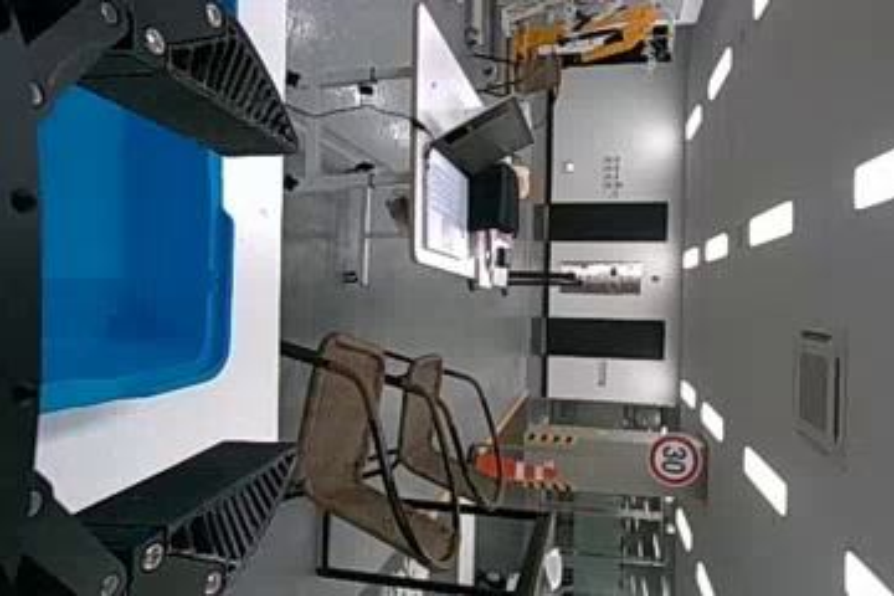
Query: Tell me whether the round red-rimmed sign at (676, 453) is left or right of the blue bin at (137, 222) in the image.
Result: Right
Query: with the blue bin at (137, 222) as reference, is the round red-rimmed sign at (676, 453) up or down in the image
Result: Down
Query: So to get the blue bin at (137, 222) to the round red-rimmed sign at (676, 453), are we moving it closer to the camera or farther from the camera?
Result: Farther
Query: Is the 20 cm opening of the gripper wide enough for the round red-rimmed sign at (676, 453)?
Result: No
